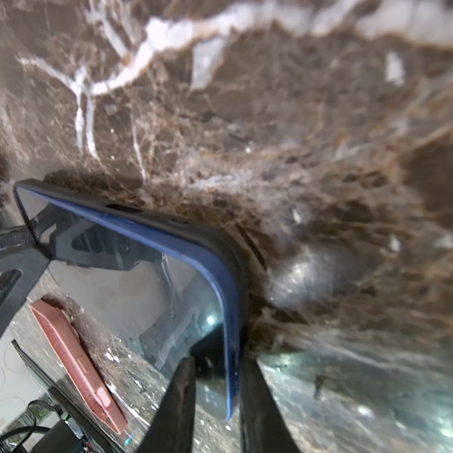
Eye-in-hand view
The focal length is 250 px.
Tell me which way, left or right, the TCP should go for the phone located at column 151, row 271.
Left
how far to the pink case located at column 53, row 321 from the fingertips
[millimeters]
193 mm
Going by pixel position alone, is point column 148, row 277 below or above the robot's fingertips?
Above
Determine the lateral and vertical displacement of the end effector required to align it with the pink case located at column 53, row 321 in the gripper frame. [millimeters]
Left by 142 mm, then down by 83 mm
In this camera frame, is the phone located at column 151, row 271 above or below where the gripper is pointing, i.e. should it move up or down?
Up
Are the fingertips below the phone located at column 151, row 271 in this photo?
Yes
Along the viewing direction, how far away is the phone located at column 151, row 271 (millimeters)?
90 mm
